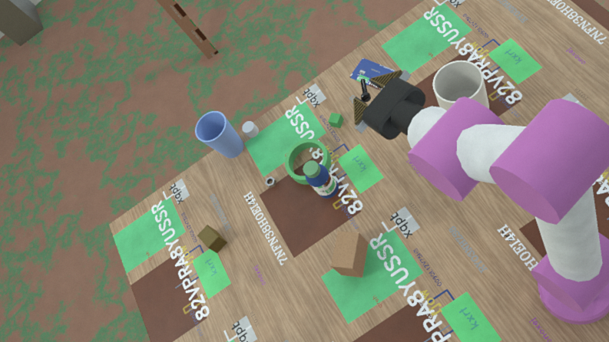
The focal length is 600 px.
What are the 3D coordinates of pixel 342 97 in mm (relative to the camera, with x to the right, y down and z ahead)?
(81, -157, 1263)

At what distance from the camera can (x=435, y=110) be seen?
29.49 inches

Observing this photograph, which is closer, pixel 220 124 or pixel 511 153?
pixel 511 153

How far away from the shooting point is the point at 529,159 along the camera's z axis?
561mm

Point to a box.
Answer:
(349, 254)

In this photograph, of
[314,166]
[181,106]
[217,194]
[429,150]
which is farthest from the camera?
[181,106]

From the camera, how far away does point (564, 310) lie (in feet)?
2.954

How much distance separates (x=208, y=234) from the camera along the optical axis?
1.196 metres

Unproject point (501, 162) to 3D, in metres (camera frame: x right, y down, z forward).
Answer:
(0.193, -0.009, 0.581)

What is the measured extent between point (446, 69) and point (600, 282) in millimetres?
468

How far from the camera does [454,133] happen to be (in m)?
0.681

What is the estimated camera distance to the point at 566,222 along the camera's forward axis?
639mm

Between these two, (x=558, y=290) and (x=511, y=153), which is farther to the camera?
(x=558, y=290)

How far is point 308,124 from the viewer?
126.6 centimetres

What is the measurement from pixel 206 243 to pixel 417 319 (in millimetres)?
440

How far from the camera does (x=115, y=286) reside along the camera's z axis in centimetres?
237.8

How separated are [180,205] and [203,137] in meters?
0.163

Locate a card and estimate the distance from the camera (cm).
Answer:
(369, 71), 126.3 cm

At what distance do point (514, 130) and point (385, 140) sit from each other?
565mm

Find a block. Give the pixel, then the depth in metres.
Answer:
(335, 120), 1.218 metres
